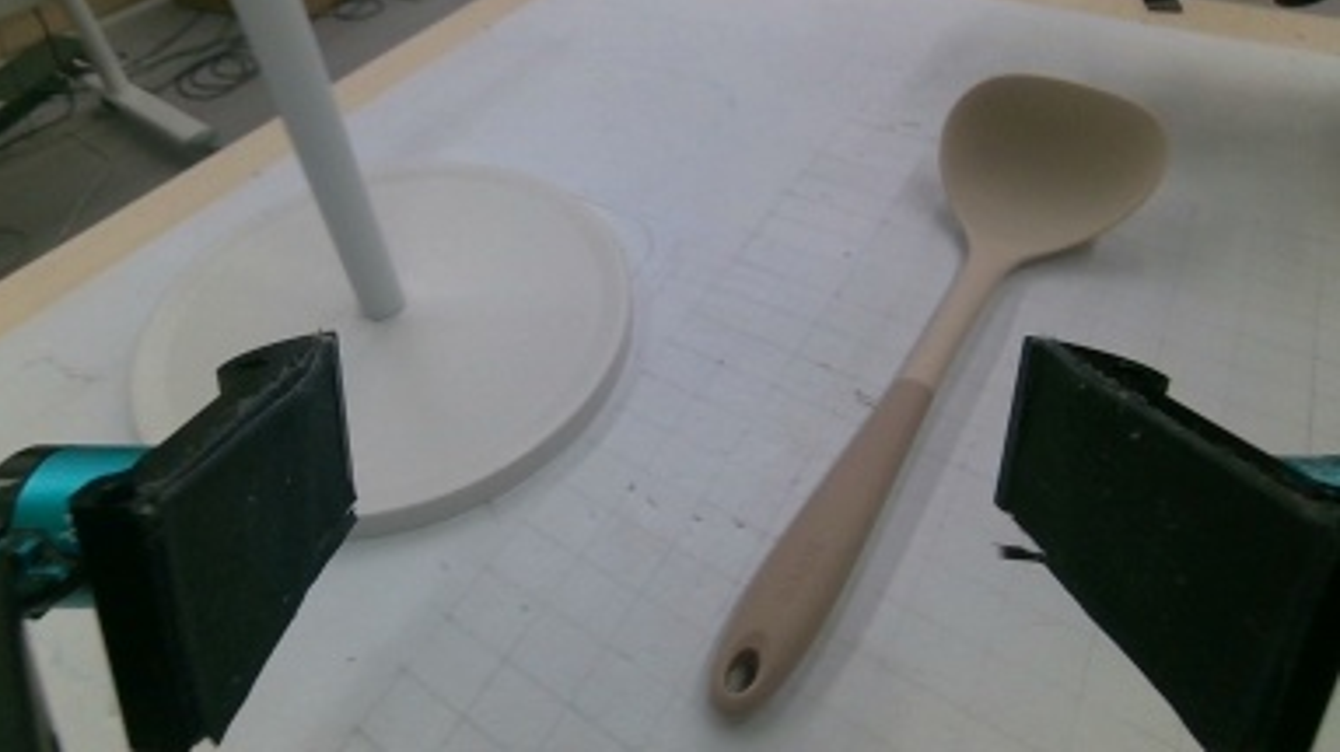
> Before I do anything, I need to know how wide the handle near <785, 603> is. Answer in centimeters.
2.3 centimetres
> How far away from the viewer does the spoon near <1054, 148> sit (centimeters)?
33.7 centimetres
